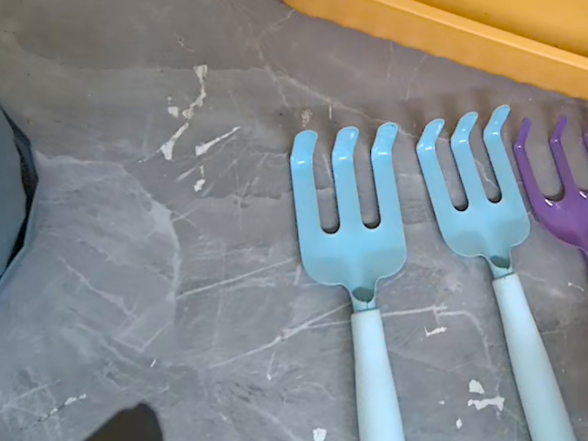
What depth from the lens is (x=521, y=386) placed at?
1.139 ft

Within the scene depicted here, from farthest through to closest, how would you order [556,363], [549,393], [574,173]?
[574,173] → [556,363] → [549,393]

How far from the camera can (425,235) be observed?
1.227 ft

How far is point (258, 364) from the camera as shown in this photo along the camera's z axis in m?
0.349

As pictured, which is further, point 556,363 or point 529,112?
point 529,112

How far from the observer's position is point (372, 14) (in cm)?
34.7

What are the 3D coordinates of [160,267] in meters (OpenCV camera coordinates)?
(-0.068, 0.021, 0.353)

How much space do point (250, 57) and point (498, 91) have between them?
0.179 meters

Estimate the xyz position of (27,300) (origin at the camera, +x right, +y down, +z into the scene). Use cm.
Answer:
(-12.8, 3.3, 34.3)

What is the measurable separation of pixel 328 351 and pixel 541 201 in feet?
0.552

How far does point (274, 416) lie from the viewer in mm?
344

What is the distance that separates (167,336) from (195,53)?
6.24 inches

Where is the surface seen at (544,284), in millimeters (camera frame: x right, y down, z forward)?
(168, 41, 377)

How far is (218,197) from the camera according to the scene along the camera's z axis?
365 mm

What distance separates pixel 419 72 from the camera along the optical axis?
399 mm

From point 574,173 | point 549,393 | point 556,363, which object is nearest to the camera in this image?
point 549,393

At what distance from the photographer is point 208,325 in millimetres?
350

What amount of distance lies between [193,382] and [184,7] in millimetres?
211

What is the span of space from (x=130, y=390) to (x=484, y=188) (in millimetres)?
234

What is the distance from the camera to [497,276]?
0.360 metres

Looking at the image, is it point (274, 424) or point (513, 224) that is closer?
point (274, 424)

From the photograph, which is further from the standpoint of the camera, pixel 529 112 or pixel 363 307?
pixel 529 112

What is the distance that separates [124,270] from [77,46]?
12.9cm
